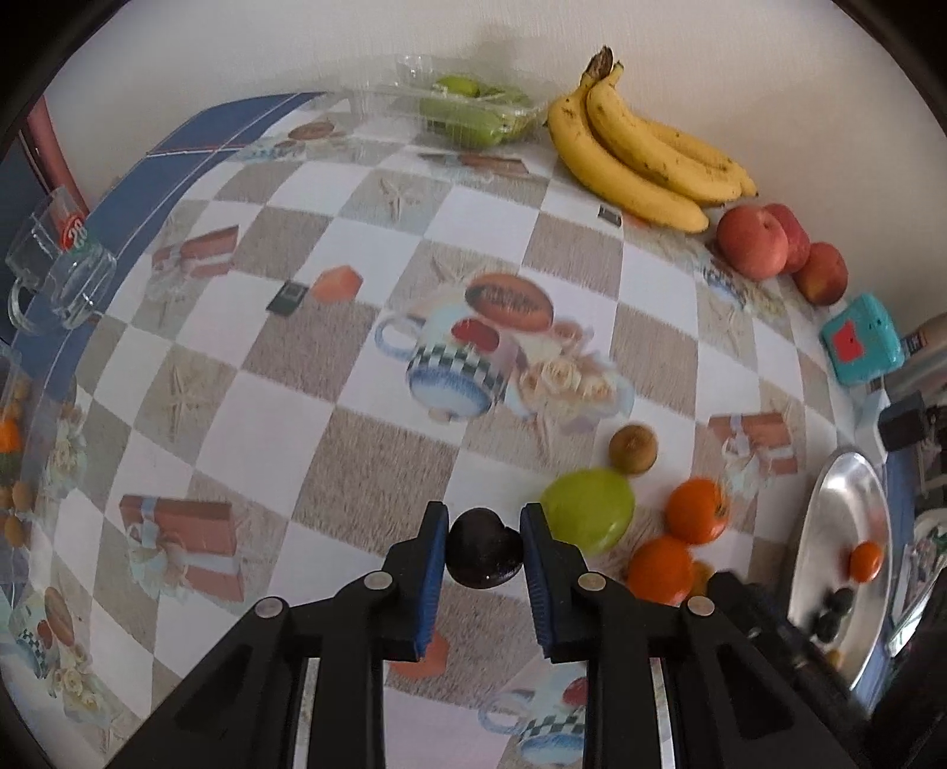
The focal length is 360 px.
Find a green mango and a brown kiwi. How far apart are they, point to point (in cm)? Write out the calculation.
Green mango: pixel (589, 518), depth ≈ 13.9 cm
Brown kiwi: pixel (634, 448), depth ≈ 16.4 cm
Offset across the image ≈ 4.0 cm
Depth offset = 16.4 − 13.9 = 2.5 cm
Distance = √(offset across the image² + depth offset²) = √(4.0² + 2.5²) = 4.7 cm
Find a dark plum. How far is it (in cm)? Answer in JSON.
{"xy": [484, 548], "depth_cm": 11.3}
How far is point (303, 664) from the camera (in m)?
0.063
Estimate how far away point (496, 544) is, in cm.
11.4
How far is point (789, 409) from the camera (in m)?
0.216
